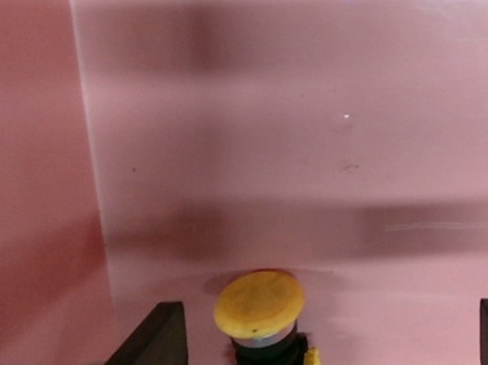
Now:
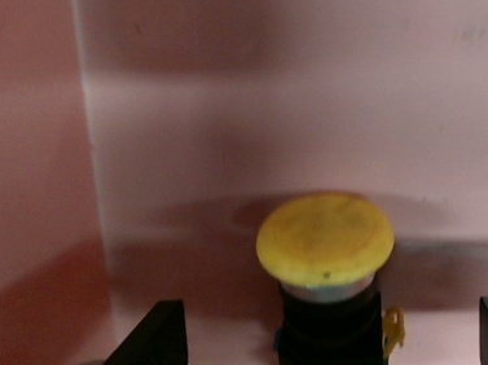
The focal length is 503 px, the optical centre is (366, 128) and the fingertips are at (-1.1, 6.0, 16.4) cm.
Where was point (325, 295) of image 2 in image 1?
[259, 343]
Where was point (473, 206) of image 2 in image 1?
[365, 275]
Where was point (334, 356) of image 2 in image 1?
out of view
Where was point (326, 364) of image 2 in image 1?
out of view
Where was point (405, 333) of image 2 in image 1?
out of view
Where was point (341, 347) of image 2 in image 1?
out of view
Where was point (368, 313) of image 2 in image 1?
[291, 352]
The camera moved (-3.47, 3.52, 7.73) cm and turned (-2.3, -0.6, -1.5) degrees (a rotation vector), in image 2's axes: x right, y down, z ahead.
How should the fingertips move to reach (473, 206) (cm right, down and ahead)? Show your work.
In image 1: (365, 275)
Lens distortion: small
Without the rotation = (365, 275) rotated by (2.3, 0.6, 1.5) degrees = (367, 253)
Shift in x = 367 - 473 = -106 px
Pixels from centre = 367 - 366 = 1 px
Depth = (focal length · move right - pixels from centre · move ahead) / shift = (503 · (-3.47) - 1 · 7.73) / (-106) = (-1745.41 - 7.73) / (-106) = -1753.14 / (-106) = 16.5 cm
Right of the camera = (x - centre x) · depth / focal length = (473 - 366) · 16.5 / 503 = 3.5 cm
Down from the camera = (y - centre y) · depth / focal length = (206 - 128) · 16.5 / 503 = 2.6 cm
Offset = (right, down, depth) - fingertips = (3.5, 2.6, 16.5) - (-1.1, 6.0, 16.4) = (4.6, -3.4, 0.1) cm
If I closed now, would that point be between the fingertips? no
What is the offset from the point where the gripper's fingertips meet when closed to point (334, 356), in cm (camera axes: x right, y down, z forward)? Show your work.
In image 1: out of view, so can't triangulate
Depth ≈ 14.7 cm
Right of the camera = (x - centre x) · depth / focal length = (334 - 366) · 14.7 / 503 = -0.9 cm
Down from the camera = (y - centre y) · depth / focal length = (356 - 128) · 14.7 / 503 = 6.7 cm
Offset = (right, down, depth) - fingertips = (-0.9, 6.7, 14.7) - (-1.1, 6.0, 16.4) = (0.2, 0.7, -1.7) cm
If I closed now, would that point be between the fingertips? yes
